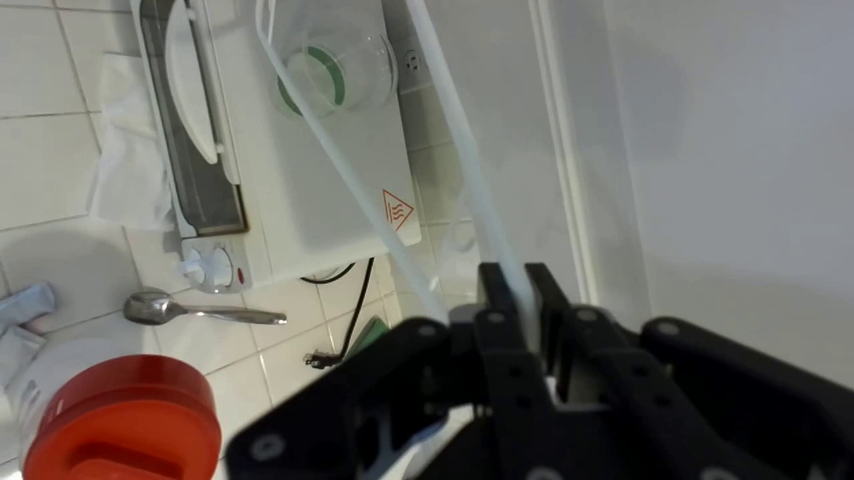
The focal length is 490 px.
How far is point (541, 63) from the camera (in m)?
0.201
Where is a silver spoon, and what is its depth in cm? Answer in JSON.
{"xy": [152, 307], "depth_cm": 55.5}
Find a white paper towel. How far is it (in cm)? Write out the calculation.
Location: (129, 195)
Edges: (129, 226), (144, 72)
Size in the image = sqrt((144 - 129)^2 + (226 - 72)^2) = 155 px
True size: about 18.0 cm
Distance from the camera = focal length * true size / size in the image = 490 * 18.0 / 155 = 56.9 cm
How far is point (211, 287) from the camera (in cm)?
53.1
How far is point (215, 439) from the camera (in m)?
0.374
